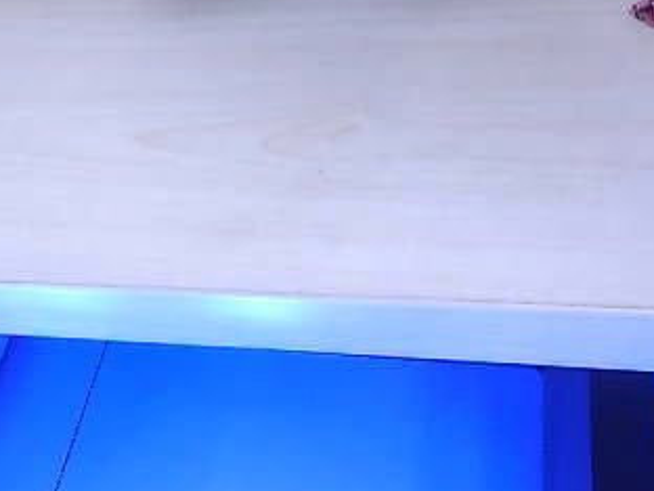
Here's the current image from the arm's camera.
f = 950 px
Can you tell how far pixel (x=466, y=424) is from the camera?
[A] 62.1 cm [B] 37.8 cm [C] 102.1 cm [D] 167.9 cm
[C] 102.1 cm

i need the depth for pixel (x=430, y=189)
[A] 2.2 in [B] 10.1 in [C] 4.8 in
[B] 10.1 in

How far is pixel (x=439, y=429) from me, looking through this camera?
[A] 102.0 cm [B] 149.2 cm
[A] 102.0 cm

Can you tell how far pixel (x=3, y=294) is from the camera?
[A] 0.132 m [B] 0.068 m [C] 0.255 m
[C] 0.255 m

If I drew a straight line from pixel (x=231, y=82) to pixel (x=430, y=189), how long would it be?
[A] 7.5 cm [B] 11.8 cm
[A] 7.5 cm

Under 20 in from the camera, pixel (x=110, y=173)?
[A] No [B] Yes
[B] Yes

